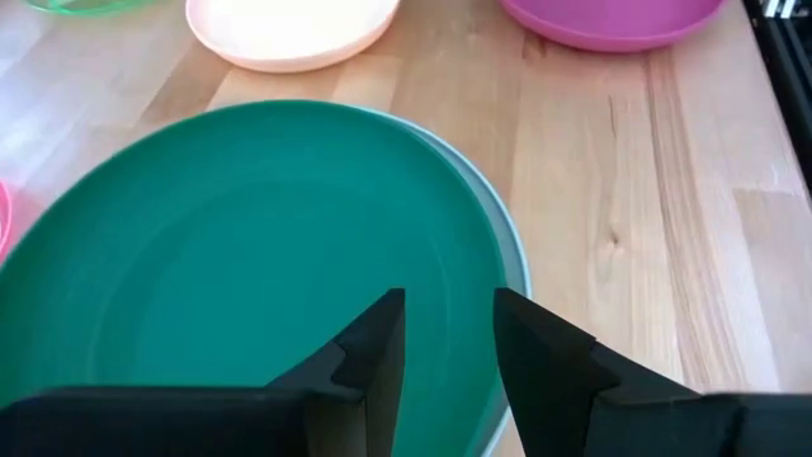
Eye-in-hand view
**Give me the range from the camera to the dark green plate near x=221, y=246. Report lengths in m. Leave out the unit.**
0.248

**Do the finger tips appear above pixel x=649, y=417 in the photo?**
yes

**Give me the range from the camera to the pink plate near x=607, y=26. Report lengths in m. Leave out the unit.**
0.346

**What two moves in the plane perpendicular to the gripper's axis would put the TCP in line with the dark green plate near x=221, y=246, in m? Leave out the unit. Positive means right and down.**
-0.124, 0.037

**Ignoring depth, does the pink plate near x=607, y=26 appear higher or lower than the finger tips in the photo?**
higher

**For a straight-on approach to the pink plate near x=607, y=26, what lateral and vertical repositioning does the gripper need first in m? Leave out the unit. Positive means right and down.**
0.156, -0.102

